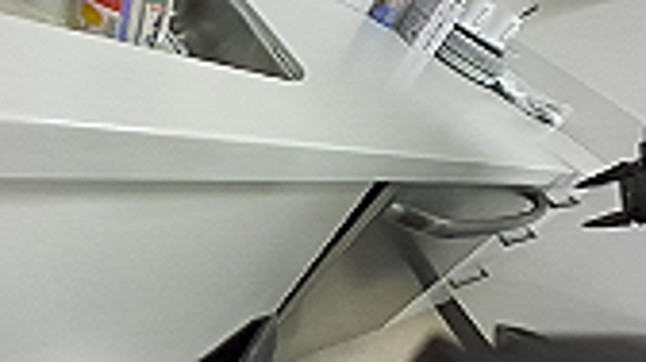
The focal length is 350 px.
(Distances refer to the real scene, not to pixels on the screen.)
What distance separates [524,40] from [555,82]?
19.7 cm

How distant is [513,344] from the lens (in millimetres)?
161

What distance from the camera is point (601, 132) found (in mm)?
1144

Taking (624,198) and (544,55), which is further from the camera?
(544,55)

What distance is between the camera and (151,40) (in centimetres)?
43.2

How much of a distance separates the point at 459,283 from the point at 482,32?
0.838 m

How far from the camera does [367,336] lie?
4.283 feet

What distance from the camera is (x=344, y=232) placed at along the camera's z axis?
497 mm

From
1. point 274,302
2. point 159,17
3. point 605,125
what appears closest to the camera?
point 159,17

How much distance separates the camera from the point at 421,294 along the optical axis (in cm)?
111.5

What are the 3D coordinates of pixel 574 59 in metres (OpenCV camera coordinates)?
(0.860, -0.414, 1.188)

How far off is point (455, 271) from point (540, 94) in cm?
68.6

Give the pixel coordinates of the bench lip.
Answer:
(290,159)

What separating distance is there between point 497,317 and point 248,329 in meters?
1.527

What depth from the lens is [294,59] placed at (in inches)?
16.49

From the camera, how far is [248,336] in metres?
0.111

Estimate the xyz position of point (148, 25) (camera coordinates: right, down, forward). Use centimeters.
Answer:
(-20.8, -18.6, 41.5)
